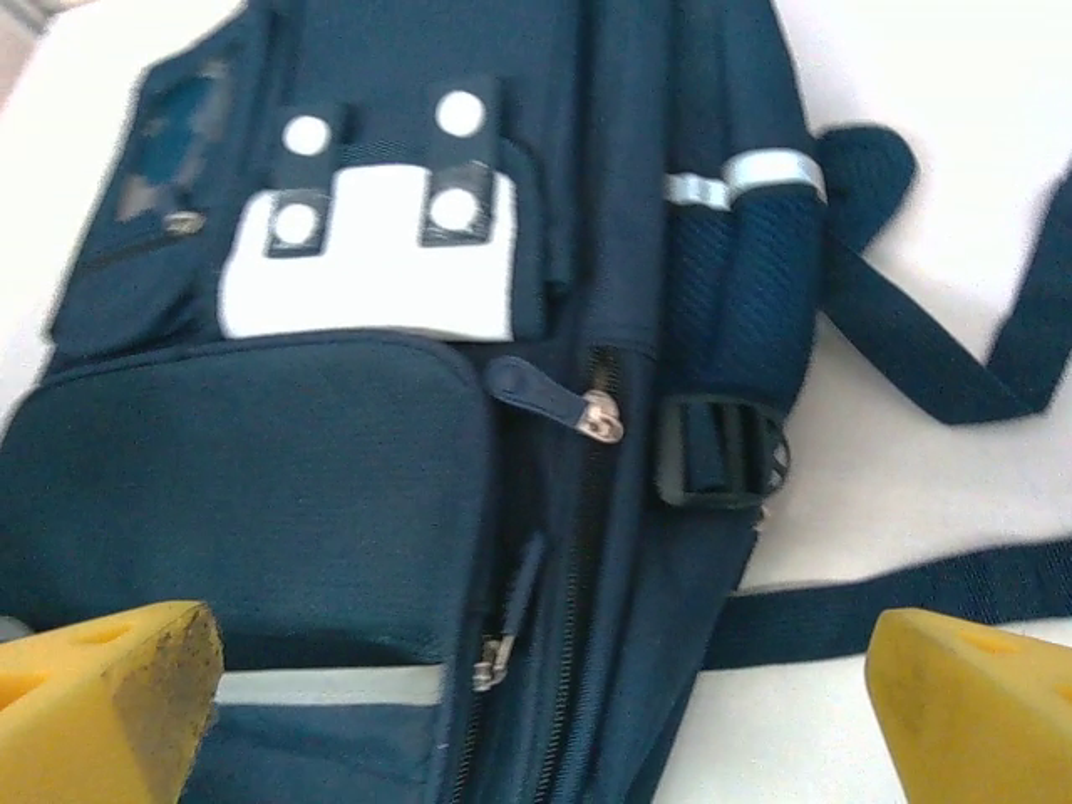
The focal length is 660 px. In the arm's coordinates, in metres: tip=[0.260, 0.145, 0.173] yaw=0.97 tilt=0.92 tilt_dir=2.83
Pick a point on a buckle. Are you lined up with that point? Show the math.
Buckle: pixel (721, 449)
Going straight down, the gripper lands at: (666, 659)
Error right in the image: about 0.021 m
Error up in the image: about 0.054 m
Image right, in the arm's axes = (cos(yaw), sin(yaw)) = (cos(0.97), sin(0.97)) = (0.565, 0.825)
Image up, in the arm's axes = (-sin(yaw), cos(yaw)) = (-0.825, 0.565)
Move = error right * image right + error up * image up = 0.021 * (0.565, 0.825) + 0.054 * (-0.825, 0.565) = (-0.033, 0.048) m
New position = tip + move = (0.260, 0.145) + (-0.033, 0.048) = (0.227, 0.193) m
Length of the move = sqrt((-0.033)^2 + 0.048^2) = 0.058 m
Lined up (within 0.02 m)? 0.058 >= 0.02, so no
